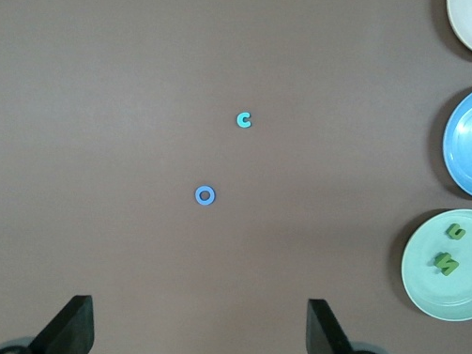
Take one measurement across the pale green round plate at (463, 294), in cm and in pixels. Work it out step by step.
Actual size: about 19.6 cm
Edge pixels: (459, 209), (459, 320)
Size in the image = 320 - 209 = 111 px
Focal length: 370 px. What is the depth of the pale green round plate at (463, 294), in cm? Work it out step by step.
Depth = focal length * actual size / size in the image = 370 * 19.6 / 111 = 65.3 cm
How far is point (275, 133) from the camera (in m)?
0.616
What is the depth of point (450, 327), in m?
0.655
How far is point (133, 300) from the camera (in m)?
0.646
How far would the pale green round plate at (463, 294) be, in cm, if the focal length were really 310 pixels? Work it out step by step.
Depth = focal length * actual size / size in the image = 310 * 19.6 / 111 = 54.7 cm
